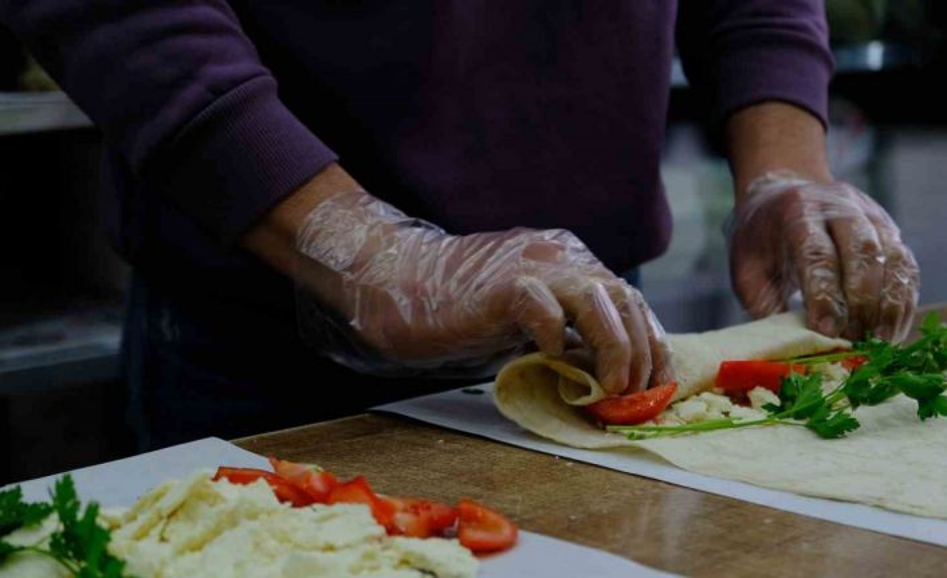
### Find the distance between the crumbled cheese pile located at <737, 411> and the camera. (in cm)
roughly 102.9 cm

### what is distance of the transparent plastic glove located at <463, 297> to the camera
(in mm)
roughly 1004 mm

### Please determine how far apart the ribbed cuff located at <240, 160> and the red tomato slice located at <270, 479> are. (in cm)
roughly 22.4 cm

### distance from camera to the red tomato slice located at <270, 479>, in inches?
roughly 34.8 in

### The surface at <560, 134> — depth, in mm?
roughly 1163 mm

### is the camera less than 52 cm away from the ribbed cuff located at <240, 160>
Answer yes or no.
no

